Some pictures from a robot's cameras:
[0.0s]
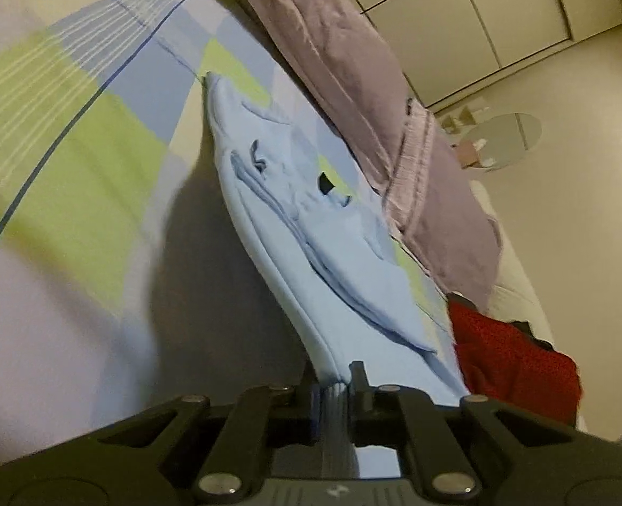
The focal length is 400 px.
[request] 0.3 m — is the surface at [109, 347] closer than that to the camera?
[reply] Yes.
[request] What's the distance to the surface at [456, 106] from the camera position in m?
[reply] That's 2.45 m.
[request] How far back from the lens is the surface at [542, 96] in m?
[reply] Depth: 2.12 m.
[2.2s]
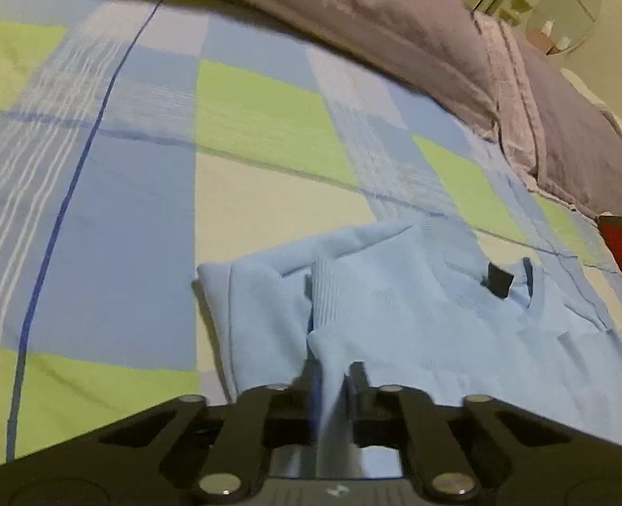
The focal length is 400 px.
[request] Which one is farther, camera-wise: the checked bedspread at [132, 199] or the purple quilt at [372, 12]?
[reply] My answer is the purple quilt.
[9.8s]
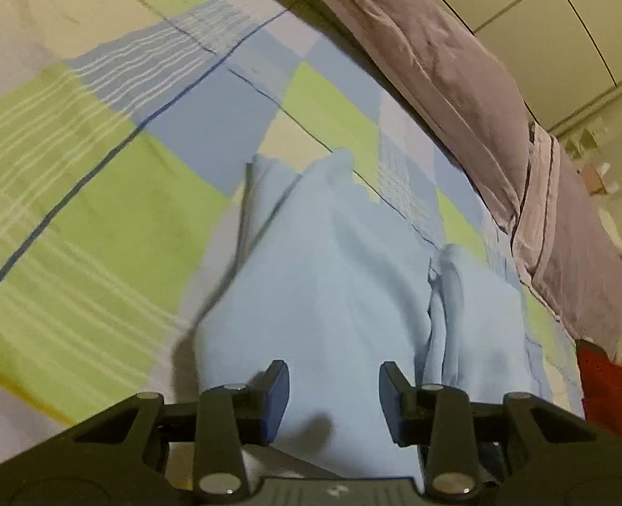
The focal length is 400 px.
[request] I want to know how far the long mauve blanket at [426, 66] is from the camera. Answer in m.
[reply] That's 0.63 m.
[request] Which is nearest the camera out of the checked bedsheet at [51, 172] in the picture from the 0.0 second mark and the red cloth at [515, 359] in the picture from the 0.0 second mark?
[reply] The checked bedsheet.
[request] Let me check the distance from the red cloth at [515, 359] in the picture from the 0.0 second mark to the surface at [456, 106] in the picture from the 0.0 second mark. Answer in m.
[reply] Looks like 2.02 m.
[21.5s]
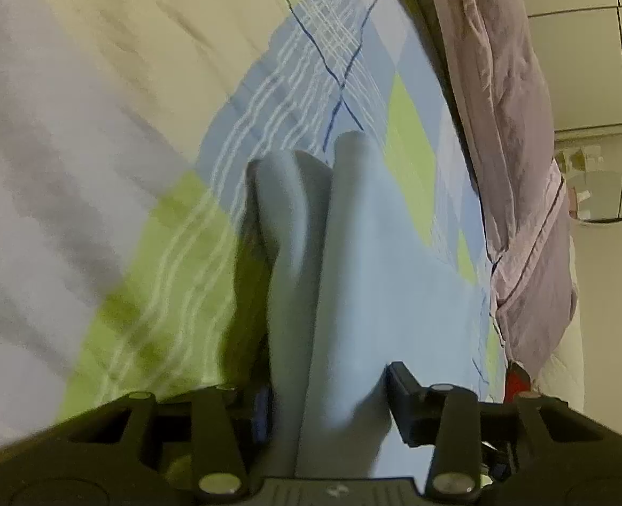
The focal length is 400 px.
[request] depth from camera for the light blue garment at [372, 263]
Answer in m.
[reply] Somewhere near 0.14 m.
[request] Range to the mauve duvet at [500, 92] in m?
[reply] 0.57 m.
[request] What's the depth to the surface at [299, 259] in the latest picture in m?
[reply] About 0.14 m.
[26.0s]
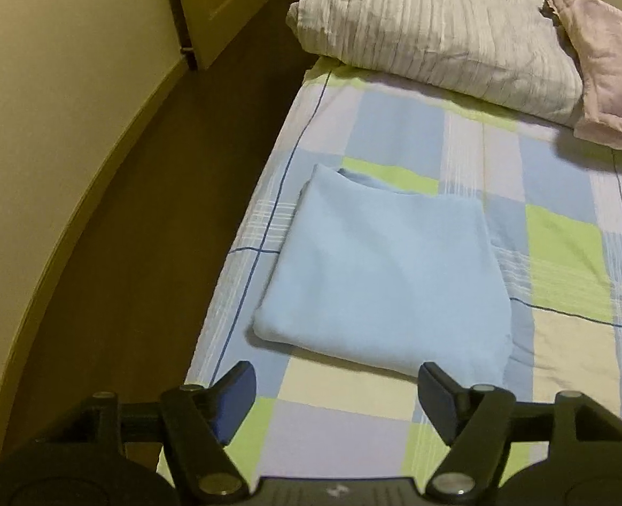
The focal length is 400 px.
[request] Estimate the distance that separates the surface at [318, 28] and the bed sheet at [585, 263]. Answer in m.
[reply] About 0.59 m apart.
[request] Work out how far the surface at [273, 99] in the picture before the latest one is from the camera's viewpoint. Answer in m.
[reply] Roughly 0.19 m.
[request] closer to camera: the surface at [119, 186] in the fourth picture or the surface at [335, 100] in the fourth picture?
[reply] It's the surface at [119, 186] in the fourth picture.
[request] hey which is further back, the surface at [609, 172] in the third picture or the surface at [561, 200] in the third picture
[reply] I'd go with the surface at [609, 172] in the third picture.
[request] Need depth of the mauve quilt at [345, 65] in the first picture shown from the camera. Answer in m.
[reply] The mauve quilt at [345, 65] in the first picture shown sits about 0.77 m away.
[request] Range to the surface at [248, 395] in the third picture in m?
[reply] Somewhere near 0.10 m.
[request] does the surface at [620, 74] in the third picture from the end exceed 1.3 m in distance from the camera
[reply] Yes.
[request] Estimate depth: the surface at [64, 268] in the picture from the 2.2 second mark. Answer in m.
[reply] About 0.16 m from the camera.
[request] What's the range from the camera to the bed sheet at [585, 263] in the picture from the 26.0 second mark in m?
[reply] The bed sheet at [585, 263] in the picture from the 26.0 second mark sits about 0.48 m away.
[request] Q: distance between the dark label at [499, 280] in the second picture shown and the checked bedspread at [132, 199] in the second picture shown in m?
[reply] 0.29 m
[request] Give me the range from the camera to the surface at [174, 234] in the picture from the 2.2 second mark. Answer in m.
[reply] About 0.21 m.
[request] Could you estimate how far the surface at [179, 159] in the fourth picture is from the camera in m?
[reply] 0.13 m from the camera.
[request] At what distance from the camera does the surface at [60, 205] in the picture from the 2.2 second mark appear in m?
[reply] Somewhere near 0.18 m.
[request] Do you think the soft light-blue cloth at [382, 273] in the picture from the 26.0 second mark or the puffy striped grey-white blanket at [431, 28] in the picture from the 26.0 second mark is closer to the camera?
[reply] That's the soft light-blue cloth.
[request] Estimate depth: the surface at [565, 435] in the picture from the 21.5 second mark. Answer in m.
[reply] Estimated at 0.07 m.
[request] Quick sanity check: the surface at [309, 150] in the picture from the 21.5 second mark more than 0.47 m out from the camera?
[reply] No.
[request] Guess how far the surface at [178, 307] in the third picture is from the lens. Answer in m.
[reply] I'd say 0.18 m.
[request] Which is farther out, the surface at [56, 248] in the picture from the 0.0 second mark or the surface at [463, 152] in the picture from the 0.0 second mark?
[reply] That's the surface at [463, 152] in the picture from the 0.0 second mark.
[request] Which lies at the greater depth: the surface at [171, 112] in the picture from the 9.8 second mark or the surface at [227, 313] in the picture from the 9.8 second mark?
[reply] The surface at [171, 112] in the picture from the 9.8 second mark is deeper.
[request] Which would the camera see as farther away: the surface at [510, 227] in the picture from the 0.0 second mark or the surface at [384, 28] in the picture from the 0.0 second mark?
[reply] The surface at [384, 28] in the picture from the 0.0 second mark is the more distant one.
